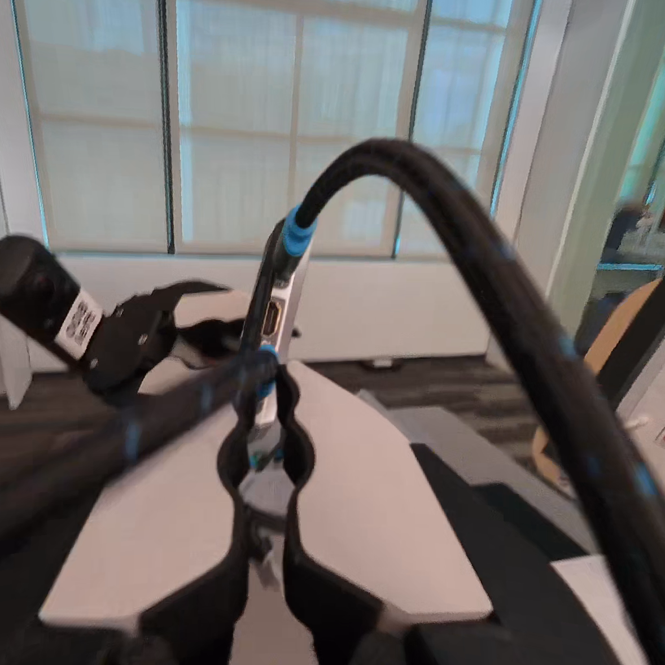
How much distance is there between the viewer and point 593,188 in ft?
11.382

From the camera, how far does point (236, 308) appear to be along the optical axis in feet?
0.854

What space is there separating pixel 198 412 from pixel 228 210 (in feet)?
9.854

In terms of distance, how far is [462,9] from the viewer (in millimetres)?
3187

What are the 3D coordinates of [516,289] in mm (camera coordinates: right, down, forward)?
(22, -5, 63)

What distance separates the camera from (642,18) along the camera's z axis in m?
3.254

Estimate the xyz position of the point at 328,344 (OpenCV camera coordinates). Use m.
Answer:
(-0.055, 0.119, 3.362)

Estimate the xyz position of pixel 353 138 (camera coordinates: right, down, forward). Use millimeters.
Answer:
(93, -1184, 3132)

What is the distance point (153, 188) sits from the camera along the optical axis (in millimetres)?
2729

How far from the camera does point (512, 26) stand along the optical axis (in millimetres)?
3342

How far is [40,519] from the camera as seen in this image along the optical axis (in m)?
0.069

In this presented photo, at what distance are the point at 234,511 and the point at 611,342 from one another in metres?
0.549

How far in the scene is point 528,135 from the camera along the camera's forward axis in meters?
3.502

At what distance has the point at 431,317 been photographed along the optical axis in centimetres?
362.4

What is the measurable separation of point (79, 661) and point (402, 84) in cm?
349.9
